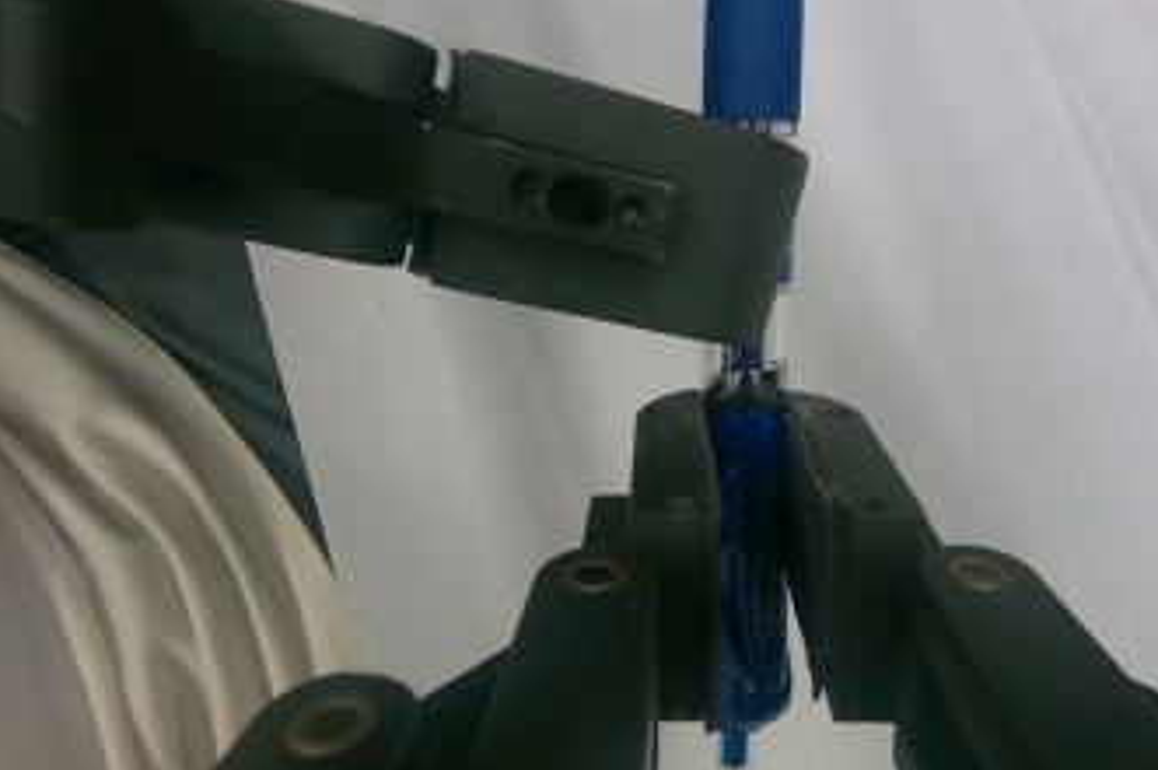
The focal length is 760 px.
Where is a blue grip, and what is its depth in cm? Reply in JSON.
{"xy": [753, 50], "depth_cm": 9.2}
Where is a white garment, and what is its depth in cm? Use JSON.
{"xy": [141, 603], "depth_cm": 22.9}
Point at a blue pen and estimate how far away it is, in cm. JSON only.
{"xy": [753, 645], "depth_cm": 10.0}
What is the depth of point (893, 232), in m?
0.221
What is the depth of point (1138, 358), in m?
0.210
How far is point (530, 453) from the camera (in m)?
0.228
